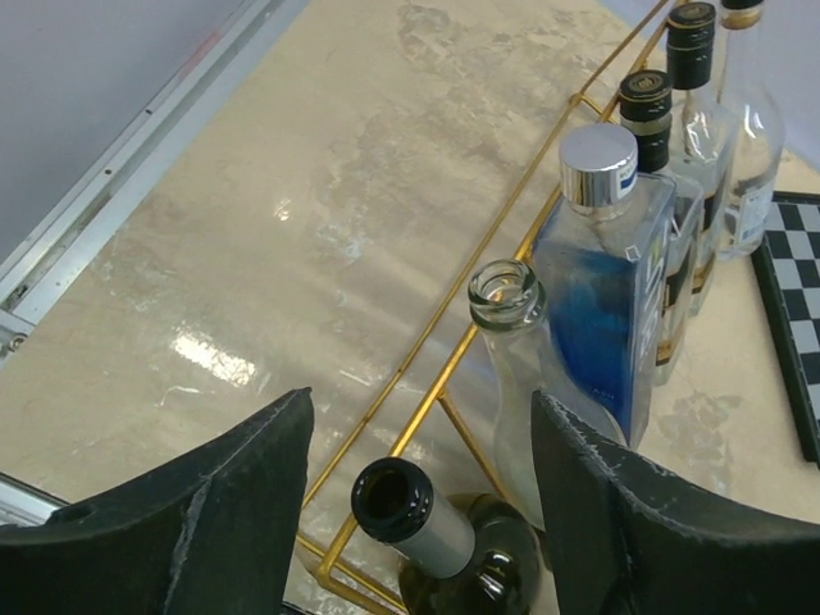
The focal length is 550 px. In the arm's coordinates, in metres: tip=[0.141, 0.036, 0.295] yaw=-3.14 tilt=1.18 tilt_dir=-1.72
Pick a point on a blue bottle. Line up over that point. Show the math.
Blue bottle: at (602, 240)
Spot straight below the gripper: (300, 455)
Gap right in the picture ≈ 0.102 m
Gap up in the picture ≈ 0.087 m
Picture right, in the arm's axes = (cos(yaw), sin(yaw)) = (cos(-3.14), sin(-3.14)) = (-1.000, -0.002)
Picture up, in the arm's axes = (-sin(yaw), cos(yaw)) = (0.002, -1.000)
Move = gap right × picture right + gap up × picture up = 0.102 × (-1.000, -0.002) + 0.087 × (0.002, -1.000) = (-0.102, -0.087) m
Goal = tip + move = (0.141, 0.036) + (-0.102, -0.087) = (0.039, -0.051) m
Length of the move = √((-0.102)² + (-0.087)²) = 0.134 m
Already lined up (within 0.02 m)? 0.134 ≥ 0.02, so no
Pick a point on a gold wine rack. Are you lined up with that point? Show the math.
Gold wine rack: at (331, 554)
Spot straight below the gripper: (300, 455)
Gap right in the picture ≈ -0.008 m (as if seen from straight overhead; perspective puts the point's pixel right of the landing spot)
Gap up in the picture ≈ -0.046 m
Picture right, in the arm's axes = (cos(yaw), sin(yaw)) = (cos(-3.14), sin(-3.14)) = (-1.000, -0.002)
Picture up, in the arm's axes = (-sin(yaw), cos(yaw)) = (0.002, -1.000)
Move = gap right × picture right + gap up × picture up = -0.008 × (-1.000, -0.002) + (-0.046) × (0.002, -1.000) = (0.008, 0.046) m
Goal = tip + move = (0.141, 0.036) + (0.008, 0.046) = (0.149, 0.082) m
Length of the move = √(0.008² + 0.046²) = 0.047 m
Lined up (within 0.02 m)? 0.047 ≥ 0.02, so no
